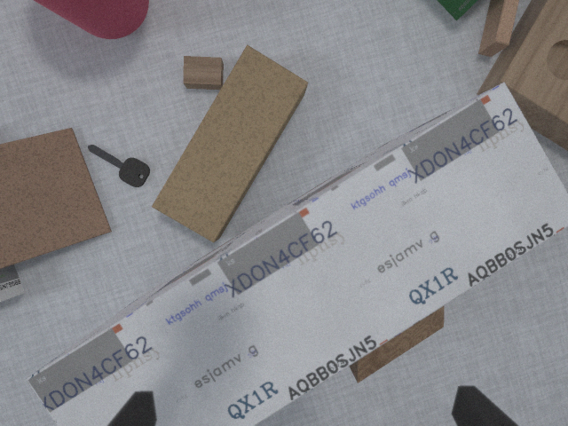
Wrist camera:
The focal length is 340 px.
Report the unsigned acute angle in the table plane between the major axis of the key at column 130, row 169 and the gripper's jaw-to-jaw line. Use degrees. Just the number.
30
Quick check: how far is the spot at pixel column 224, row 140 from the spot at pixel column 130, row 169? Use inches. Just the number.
3.5
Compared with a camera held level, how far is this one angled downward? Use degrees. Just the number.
87
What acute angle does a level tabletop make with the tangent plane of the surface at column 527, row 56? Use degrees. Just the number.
0
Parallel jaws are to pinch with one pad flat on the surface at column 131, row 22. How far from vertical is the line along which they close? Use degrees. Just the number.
81
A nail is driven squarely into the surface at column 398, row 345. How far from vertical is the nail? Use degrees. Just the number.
42
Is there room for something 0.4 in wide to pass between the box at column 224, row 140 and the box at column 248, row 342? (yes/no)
No
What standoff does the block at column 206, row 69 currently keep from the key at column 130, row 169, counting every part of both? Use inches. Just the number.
2.8
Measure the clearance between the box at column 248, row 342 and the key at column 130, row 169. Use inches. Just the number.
3.0
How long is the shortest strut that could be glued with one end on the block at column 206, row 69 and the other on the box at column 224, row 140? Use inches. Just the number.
0.3
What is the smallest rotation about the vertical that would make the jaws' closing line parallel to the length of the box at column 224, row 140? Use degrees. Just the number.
60
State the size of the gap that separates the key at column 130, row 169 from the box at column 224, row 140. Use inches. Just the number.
0.9
